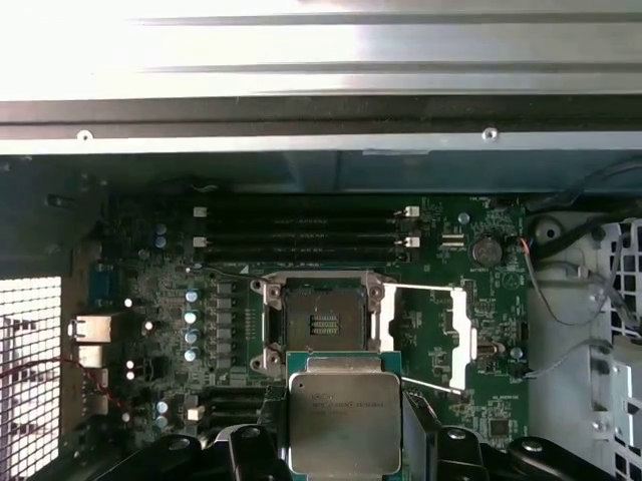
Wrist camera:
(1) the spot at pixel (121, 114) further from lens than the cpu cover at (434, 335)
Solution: no
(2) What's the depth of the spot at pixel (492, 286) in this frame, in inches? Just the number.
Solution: 11
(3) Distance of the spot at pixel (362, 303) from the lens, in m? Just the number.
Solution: 0.28
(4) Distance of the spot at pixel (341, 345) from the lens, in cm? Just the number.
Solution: 27
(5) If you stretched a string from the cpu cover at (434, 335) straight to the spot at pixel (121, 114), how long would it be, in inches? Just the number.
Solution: 9
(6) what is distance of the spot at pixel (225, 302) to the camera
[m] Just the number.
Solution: 0.27
